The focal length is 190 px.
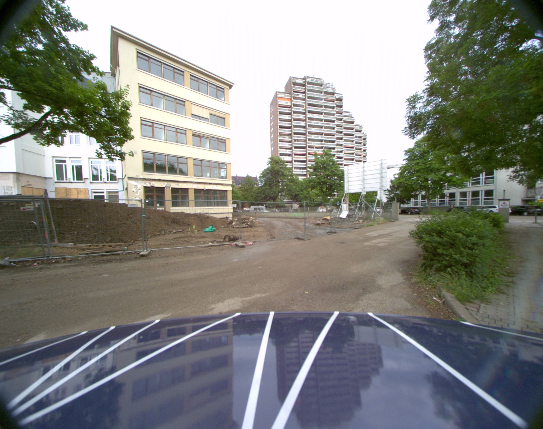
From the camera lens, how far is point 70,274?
17.2 feet

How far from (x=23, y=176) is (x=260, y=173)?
32939 millimetres

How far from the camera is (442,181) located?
36760 mm

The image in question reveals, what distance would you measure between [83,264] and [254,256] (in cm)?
560

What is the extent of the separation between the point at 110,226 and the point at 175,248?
4767mm

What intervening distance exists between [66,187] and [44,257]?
89.9ft

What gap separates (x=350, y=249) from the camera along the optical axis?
7.25m

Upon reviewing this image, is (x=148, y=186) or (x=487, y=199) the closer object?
(x=148, y=186)

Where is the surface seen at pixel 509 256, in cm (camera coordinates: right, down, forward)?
(609, 103, 490)

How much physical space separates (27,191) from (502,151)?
40354mm

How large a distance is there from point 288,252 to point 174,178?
2276 centimetres

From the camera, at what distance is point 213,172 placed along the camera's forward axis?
3410 centimetres

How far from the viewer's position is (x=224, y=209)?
2923 centimetres

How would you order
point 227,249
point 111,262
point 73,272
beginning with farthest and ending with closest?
point 227,249 > point 111,262 > point 73,272

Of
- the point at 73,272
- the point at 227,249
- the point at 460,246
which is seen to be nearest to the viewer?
the point at 460,246

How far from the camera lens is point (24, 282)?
15.4 feet

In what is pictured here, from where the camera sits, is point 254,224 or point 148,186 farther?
point 148,186

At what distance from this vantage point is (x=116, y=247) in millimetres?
7961

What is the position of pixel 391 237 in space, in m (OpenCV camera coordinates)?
(6.18, 1.06, 9.88)

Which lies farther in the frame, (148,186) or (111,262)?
(148,186)

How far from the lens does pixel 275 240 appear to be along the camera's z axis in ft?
32.5

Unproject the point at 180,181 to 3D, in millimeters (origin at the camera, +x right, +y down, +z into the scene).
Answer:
(-12132, -4638, 25149)

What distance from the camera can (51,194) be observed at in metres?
24.5
